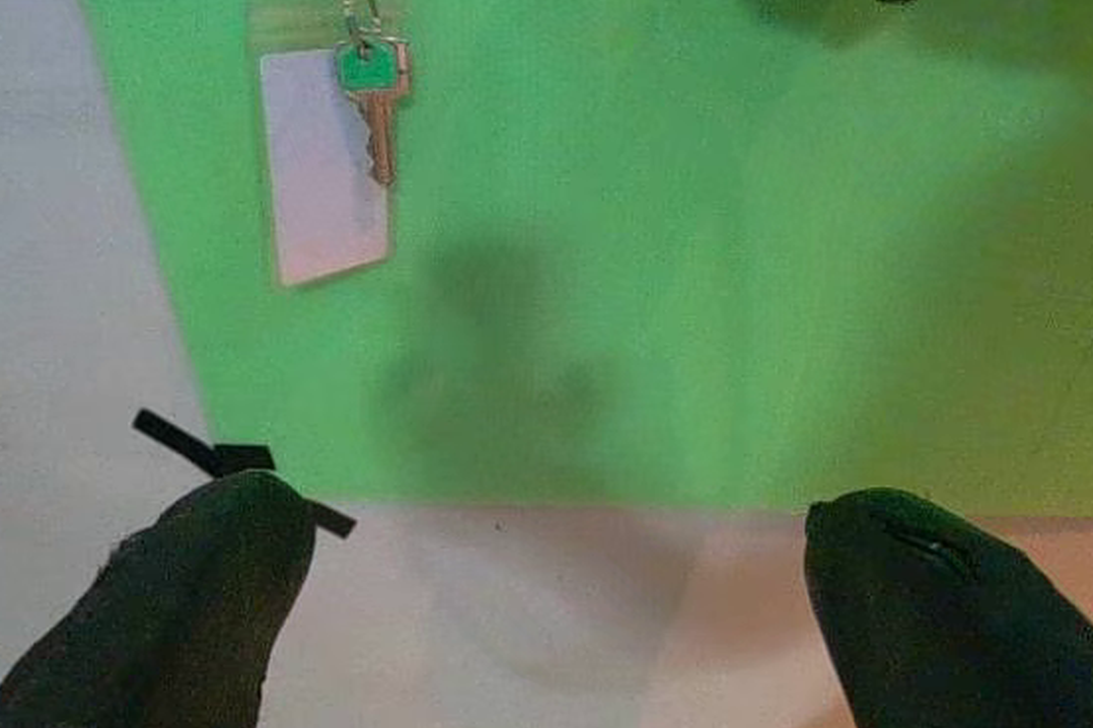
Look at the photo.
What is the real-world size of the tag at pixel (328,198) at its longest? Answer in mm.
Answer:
75 millimeters
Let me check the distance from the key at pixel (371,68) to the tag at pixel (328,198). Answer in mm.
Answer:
46 millimeters
